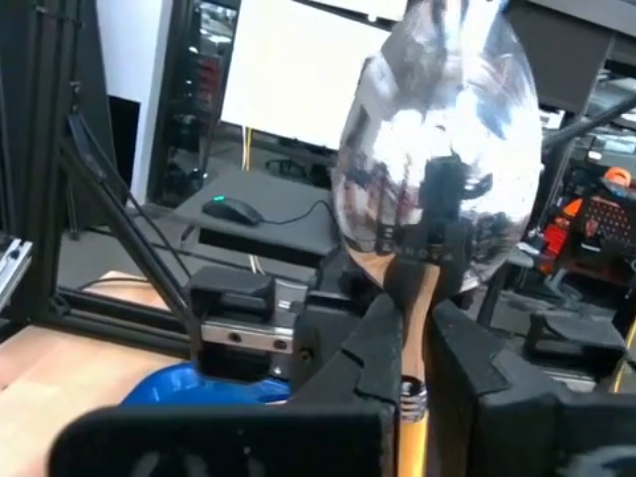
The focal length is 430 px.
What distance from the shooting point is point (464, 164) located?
3.35 inches

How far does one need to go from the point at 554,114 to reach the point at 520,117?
3795mm

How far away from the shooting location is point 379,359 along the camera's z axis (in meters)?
0.07

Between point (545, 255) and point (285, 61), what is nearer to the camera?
point (545, 255)

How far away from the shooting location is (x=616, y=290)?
7.413 feet

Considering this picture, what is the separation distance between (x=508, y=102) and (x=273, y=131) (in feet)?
10.15

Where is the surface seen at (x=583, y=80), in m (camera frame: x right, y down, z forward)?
(2.119, -1.268, 3.184)

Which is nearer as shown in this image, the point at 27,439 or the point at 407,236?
the point at 407,236

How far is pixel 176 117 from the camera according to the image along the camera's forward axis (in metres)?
3.53

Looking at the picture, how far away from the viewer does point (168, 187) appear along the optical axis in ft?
12.06

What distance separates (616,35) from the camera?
3083 mm

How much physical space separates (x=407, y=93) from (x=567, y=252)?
2.21 metres

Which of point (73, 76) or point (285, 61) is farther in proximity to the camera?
point (285, 61)

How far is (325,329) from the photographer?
16.9 cm

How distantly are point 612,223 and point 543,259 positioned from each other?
0.35 metres

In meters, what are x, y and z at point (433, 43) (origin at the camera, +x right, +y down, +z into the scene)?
(0.025, -0.041, 0.089)

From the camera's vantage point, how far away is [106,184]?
511 mm

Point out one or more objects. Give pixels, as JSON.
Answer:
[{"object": "handle begins", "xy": [410, 391]}]
